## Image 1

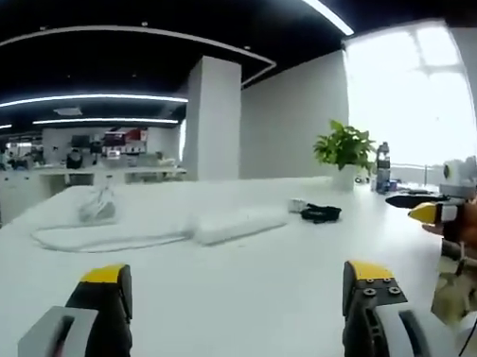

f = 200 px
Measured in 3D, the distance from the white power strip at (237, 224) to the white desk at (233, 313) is 19.6cm.
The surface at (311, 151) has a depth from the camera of 272.9cm.
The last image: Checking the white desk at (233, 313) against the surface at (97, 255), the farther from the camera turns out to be the surface at (97, 255).
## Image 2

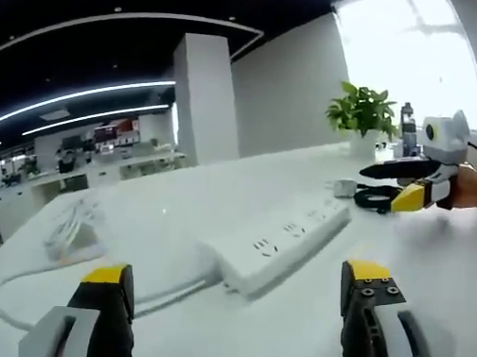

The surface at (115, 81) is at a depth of 341.2cm.
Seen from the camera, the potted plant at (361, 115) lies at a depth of 74.2cm.
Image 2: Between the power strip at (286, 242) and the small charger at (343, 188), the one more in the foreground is the power strip.
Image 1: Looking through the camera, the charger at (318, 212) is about 44.1cm away.
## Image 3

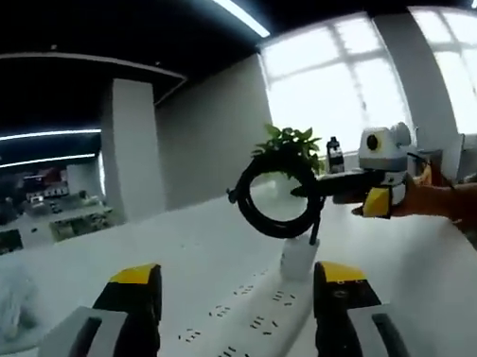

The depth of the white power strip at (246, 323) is 14.6cm.
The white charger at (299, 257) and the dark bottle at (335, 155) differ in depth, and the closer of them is the white charger.
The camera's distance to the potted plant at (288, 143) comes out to 94.7cm.
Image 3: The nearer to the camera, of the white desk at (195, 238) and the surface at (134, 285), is the surface at (134, 285).
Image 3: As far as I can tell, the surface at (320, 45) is 200.1cm from the camera.
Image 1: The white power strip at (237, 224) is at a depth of 33.5cm.
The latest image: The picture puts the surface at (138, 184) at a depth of 282.0cm.
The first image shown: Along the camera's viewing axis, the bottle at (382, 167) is 77.6cm out.
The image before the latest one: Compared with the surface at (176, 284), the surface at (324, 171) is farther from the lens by 39.9cm.
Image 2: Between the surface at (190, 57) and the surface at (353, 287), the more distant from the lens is the surface at (190, 57).
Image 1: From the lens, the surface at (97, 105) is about 377.7cm away.
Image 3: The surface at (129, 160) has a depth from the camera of 273.2cm.
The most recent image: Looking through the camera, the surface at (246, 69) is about 254.1cm away.
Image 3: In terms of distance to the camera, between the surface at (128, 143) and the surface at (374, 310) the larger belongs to the surface at (128, 143).
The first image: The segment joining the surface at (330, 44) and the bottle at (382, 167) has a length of 252.4cm.
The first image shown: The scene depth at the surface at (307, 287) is 18.0cm.
